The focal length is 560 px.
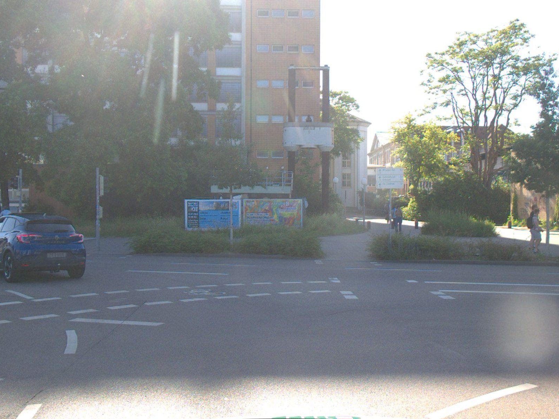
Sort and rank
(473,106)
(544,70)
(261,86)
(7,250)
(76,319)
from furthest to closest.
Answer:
(261,86) → (473,106) → (544,70) → (7,250) → (76,319)

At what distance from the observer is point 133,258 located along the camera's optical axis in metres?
21.4

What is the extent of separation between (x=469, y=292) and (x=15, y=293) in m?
9.47

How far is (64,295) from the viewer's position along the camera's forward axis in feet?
37.0

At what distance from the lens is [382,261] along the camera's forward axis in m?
20.7

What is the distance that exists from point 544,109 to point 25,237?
17700mm

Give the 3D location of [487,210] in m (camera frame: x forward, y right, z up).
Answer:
(50.57, 18.78, -0.07)

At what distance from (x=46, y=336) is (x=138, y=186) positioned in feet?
89.5

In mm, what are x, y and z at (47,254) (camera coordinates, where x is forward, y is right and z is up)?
(13110, -5357, -985)

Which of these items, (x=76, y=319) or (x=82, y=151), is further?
(x=82, y=151)

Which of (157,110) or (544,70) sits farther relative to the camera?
(157,110)

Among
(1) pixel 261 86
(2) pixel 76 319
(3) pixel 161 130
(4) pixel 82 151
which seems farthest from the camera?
(1) pixel 261 86

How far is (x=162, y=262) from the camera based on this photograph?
64.0 feet

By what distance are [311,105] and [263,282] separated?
4907 cm

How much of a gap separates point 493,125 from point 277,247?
36637mm

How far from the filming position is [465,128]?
5355 centimetres

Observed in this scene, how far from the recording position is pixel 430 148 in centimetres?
5665

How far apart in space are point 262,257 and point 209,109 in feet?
135

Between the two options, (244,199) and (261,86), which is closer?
(244,199)

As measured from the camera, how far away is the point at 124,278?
14422 millimetres

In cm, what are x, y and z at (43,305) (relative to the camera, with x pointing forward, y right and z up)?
(1020, -425, -164)

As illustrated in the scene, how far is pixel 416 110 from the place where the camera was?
53150 millimetres

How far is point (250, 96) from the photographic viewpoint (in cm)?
6075
